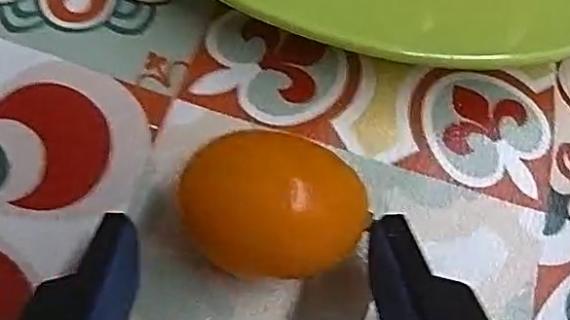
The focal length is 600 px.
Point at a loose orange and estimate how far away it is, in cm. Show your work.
Location: (270, 204)
Opposite edges: (173, 204), (369, 204)
Span in the image = 369 - 173 = 196 px
True span ≈ 3.8 cm
Distance = focal length · true span / span in the image = 600 · 3.8 / 196 = 11.6 cm
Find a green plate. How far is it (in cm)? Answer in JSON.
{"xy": [326, 0], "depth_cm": 14.5}
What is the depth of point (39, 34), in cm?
15.3
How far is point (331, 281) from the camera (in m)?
0.13
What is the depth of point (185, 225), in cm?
11.3
